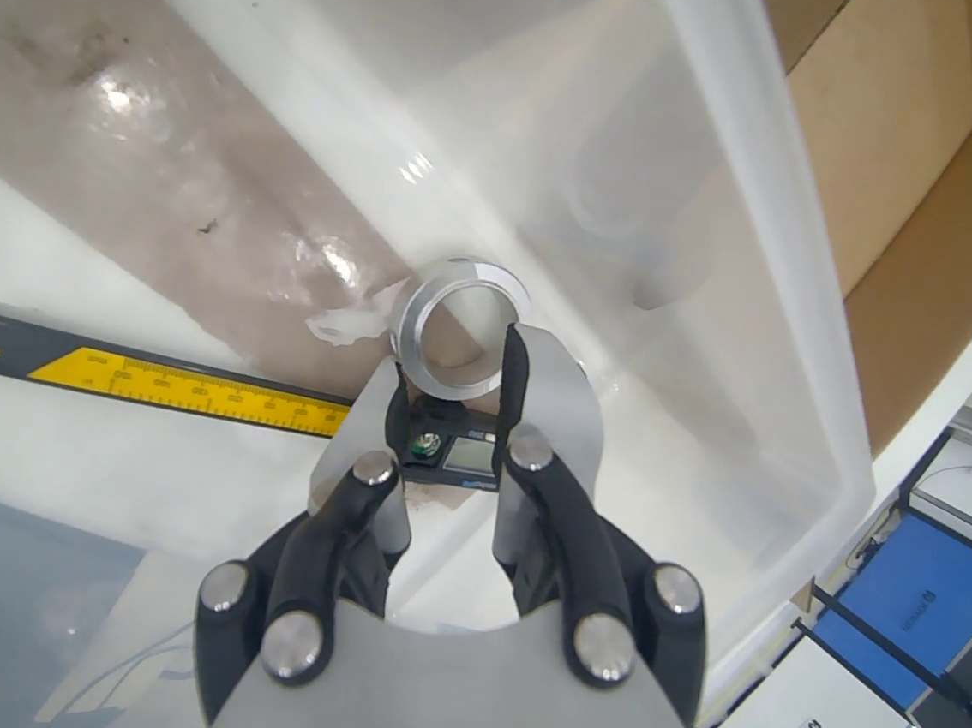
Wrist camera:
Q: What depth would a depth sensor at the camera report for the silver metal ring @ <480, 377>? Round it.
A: 15 cm.
